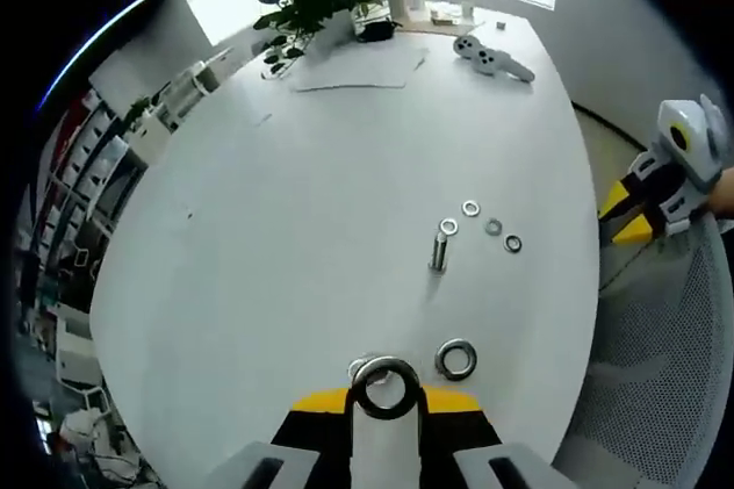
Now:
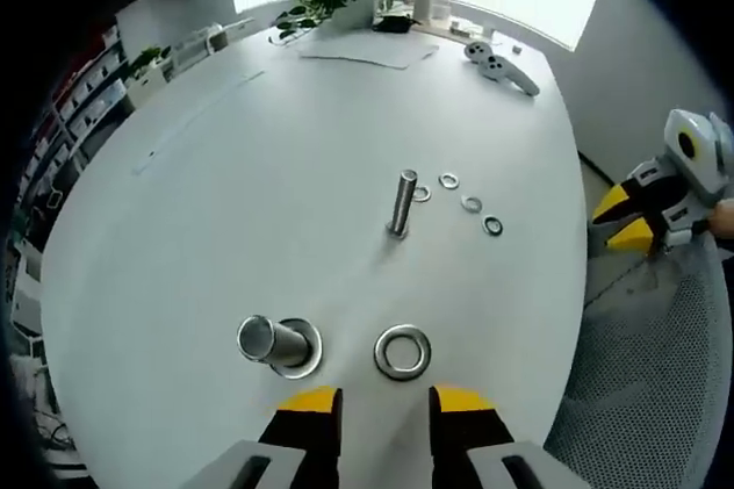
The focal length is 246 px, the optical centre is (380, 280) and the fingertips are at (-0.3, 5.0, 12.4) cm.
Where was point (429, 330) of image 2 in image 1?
[473, 340]
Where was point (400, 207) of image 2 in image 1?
[438, 250]
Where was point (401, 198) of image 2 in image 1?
[438, 244]
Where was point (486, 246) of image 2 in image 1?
[509, 264]
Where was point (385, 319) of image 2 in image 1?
[440, 336]
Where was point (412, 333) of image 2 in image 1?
[461, 345]
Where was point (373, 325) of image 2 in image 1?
[432, 343]
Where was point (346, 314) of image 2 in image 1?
[410, 338]
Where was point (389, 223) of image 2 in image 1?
[430, 262]
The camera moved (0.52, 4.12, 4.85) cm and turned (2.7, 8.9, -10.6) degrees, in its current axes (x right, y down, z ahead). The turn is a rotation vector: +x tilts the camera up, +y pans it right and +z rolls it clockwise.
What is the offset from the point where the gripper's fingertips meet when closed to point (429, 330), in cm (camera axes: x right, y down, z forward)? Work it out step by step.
In image 1: (473, 340)
Lens distortion: too large to triangulate
Estimated depth ≈ 15.9 cm
Right of the camera = (x − centre x) × depth / focal length = (429 − 380) × 15.9 / 246 = 3.2 cm
Down from the camera = (y − centre y) × depth / focal length = (330 − 280) × 15.9 / 246 = 3.2 cm
From the fingertips = (right, down, depth) − fingertips = (3.2, 3.2, 15.9) − (-0.3, 5.0, 12.4) = (3.5, -1.8, 3.5) cm
If I closed now, would that point be between the fingertips? no
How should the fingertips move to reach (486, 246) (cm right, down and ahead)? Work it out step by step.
In image 1: (509, 264)
Lens distortion: small
Without the rotation = (509, 264) rotated by (-2.7, -8.9, 10.6) degrees = (463, 295)
Disparity in y = 295 − 246 = 49 px
Pixels from centre = 295 − 280 = 15 px
Depth = (focal length × move down − pixels from centre × move ahead) / disparity = (246 × 4.12 − 15 × 4.85) / 49 = (1013.52 − 72.75) / 49 = 940.77 / 49 = 19.2 cm
Right of the camera ≈ 8.8 cm
Down from the camera ≈ -2.8 cm
From the fingertips = (right, down, depth) − fingertips = (8.8, -2.8, 19.2) − (-0.3, 5.0, 12.4) = (9.1, -7.8, 6.8) cm
If I closed now, would that point be between the fingertips? no
